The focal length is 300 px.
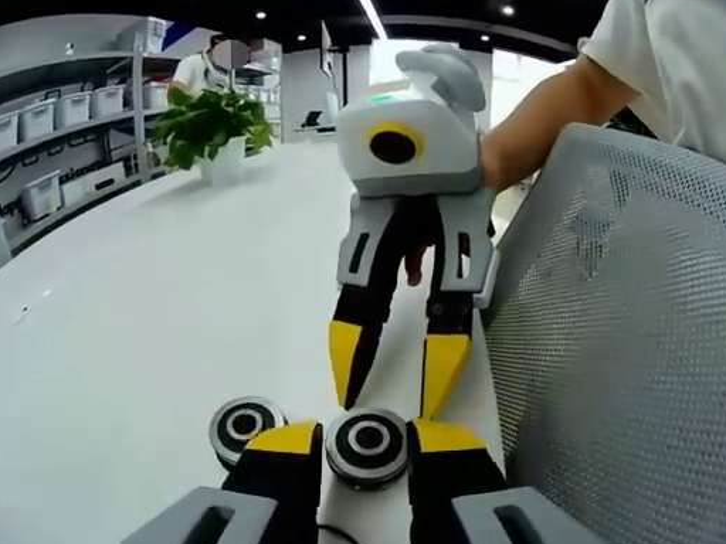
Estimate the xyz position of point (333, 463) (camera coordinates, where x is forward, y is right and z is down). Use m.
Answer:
(0.118, -0.015, 0.088)

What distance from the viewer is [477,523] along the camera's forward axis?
0.148 ft

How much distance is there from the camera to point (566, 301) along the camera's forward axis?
17.0 centimetres

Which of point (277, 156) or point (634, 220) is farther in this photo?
point (277, 156)

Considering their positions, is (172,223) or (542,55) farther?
(542,55)

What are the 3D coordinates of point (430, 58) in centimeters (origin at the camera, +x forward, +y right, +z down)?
(12.6, 3.3, -11.2)

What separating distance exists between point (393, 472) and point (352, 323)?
3.29 inches

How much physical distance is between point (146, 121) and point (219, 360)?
2712 mm

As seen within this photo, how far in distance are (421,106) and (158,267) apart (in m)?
0.366

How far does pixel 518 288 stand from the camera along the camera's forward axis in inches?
8.97

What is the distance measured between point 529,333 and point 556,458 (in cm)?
9.6

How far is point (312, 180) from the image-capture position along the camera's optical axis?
2.301 feet

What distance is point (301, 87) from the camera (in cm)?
432.4

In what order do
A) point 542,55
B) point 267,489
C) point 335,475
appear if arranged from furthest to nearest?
point 542,55
point 335,475
point 267,489

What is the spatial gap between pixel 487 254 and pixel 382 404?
0.342ft

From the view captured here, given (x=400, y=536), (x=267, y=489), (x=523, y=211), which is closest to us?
(x=267, y=489)

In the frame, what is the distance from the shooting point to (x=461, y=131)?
13.1cm

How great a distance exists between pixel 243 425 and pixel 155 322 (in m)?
0.171

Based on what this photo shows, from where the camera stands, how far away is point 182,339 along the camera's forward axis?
213mm

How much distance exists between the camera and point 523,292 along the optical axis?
21.8 cm

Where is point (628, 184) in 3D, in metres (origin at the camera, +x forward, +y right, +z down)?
(0.137, 0.176, -0.062)

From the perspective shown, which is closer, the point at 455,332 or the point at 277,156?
the point at 455,332

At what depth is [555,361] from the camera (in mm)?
160
